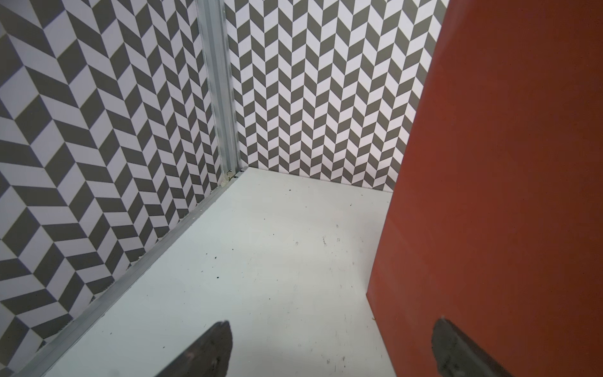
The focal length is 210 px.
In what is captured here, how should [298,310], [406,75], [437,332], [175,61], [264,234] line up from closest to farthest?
1. [437,332]
2. [298,310]
3. [264,234]
4. [175,61]
5. [406,75]

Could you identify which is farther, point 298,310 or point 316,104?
point 316,104

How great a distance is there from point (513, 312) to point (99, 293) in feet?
1.196

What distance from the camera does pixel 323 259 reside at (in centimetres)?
25.8

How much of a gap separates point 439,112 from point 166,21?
347 millimetres

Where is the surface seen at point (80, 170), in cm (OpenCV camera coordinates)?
(-21.4, -1.6, 22.0)

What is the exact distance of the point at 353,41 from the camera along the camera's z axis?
0.337m

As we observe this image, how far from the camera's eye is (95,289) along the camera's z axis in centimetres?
24.7

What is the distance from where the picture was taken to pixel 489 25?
0.094 m

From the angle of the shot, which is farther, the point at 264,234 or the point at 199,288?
the point at 264,234

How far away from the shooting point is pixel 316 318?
19.9 cm

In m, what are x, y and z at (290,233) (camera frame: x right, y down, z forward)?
(-0.014, 0.059, 0.290)

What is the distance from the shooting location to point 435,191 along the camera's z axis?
0.410ft

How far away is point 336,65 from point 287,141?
0.499ft

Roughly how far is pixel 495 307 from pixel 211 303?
218mm

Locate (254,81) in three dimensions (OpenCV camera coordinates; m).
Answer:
(-0.081, -0.176, 0.390)

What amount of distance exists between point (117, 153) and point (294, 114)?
26.3 centimetres

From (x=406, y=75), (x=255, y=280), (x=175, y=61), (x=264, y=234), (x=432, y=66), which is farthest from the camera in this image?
(x=406, y=75)

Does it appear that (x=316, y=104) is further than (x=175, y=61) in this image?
Yes

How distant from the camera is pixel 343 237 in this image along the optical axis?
0.290 m

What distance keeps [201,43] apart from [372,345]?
449mm

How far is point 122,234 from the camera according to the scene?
0.886ft

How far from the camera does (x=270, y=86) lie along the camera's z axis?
0.389 meters
